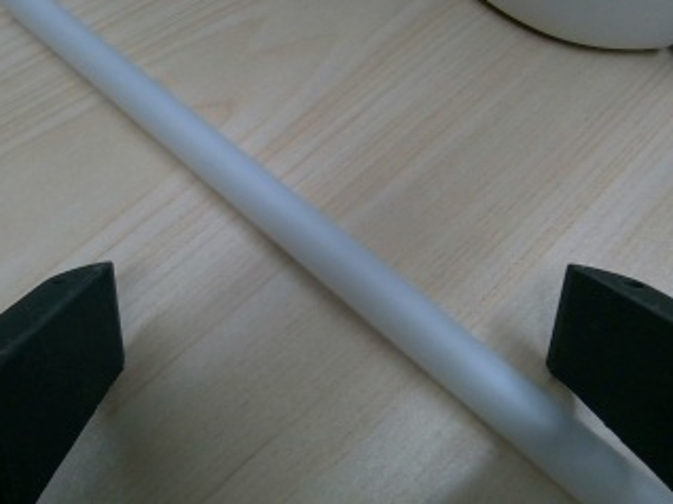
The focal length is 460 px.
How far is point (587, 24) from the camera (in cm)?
13.3
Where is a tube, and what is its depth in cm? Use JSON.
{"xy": [312, 234], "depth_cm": 10.9}
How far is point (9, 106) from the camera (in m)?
0.132
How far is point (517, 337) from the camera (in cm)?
10.1
